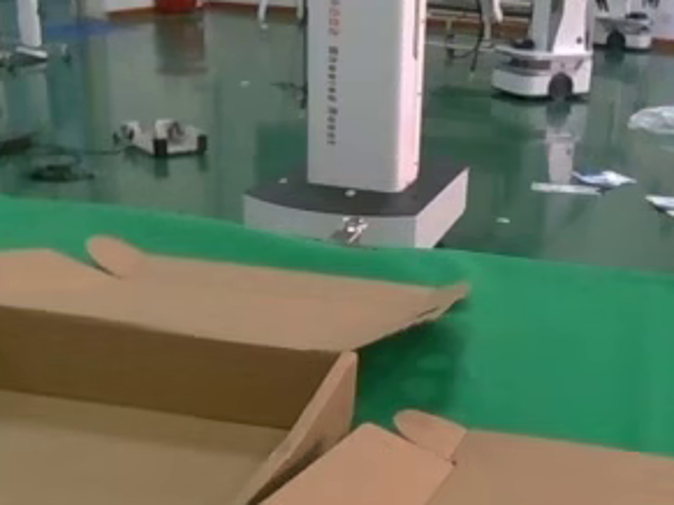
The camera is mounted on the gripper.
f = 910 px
Could you estimate how far the surface at (376, 357) is from the camera?
A. 38 centimetres
B. 24 centimetres
C. 60 centimetres
C. 60 centimetres
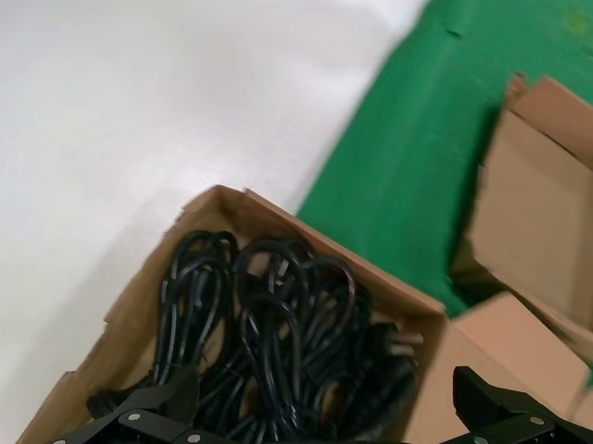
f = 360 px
Could you estimate how far the box wall at pixel (129, 314) is from the camera?
A. 24 centimetres
B. 15 centimetres
A. 24 centimetres
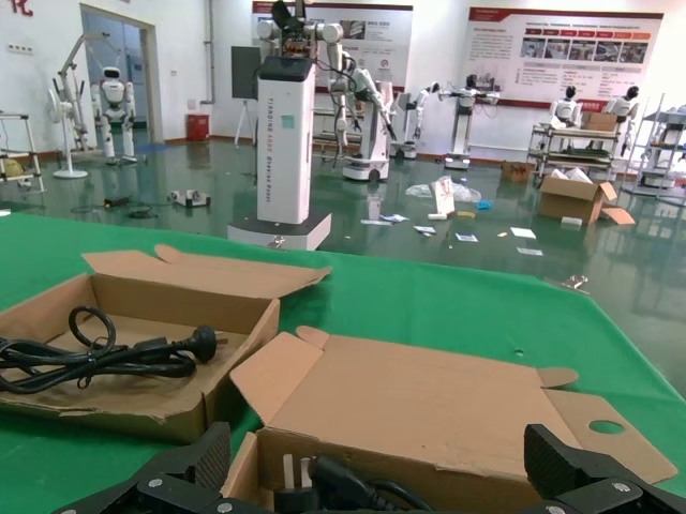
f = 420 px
Could you estimate how far the surface at (71, 328) is from the camera?
A. 31 centimetres
B. 44 centimetres
C. 62 centimetres
B. 44 centimetres
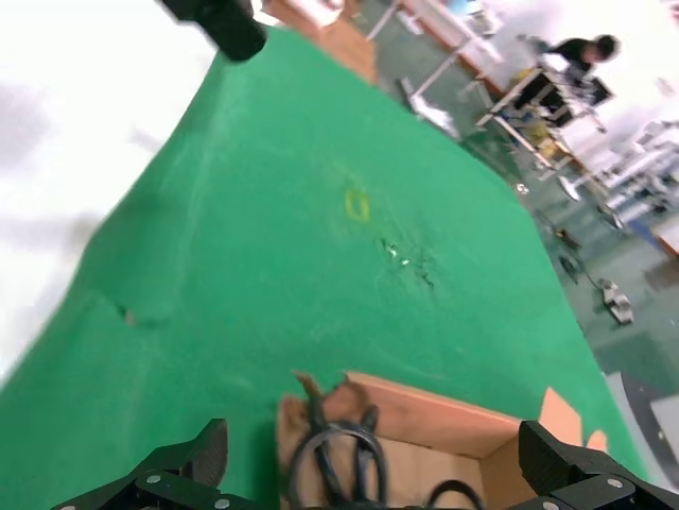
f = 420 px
Could you estimate how far the surface at (643, 310) is from the camera?
A. 405 centimetres
B. 108 centimetres
C. 209 centimetres
A. 405 centimetres
